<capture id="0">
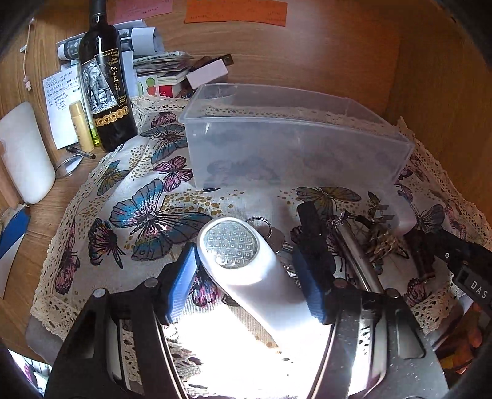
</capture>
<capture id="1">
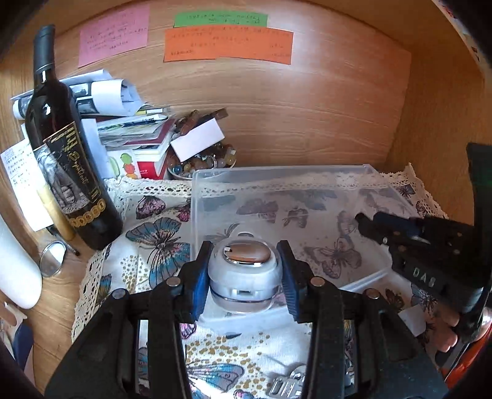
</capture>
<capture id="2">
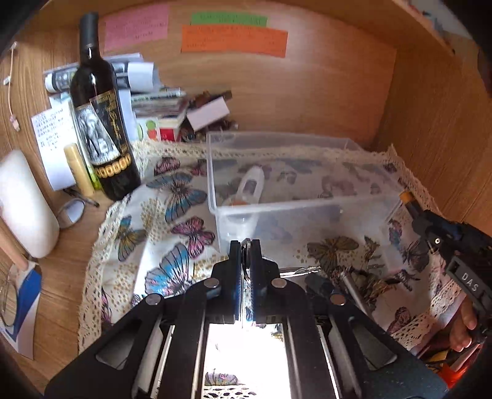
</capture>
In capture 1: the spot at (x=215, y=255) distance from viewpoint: 99mm.
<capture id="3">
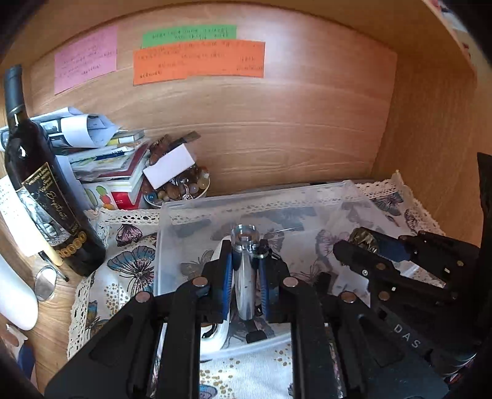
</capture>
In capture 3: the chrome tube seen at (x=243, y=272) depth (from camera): 101mm.
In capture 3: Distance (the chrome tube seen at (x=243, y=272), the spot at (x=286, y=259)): 138mm.
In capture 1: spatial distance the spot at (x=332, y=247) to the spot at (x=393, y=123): 366mm.
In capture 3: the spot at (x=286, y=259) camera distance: 225mm.
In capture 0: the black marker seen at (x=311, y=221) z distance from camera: 133mm.
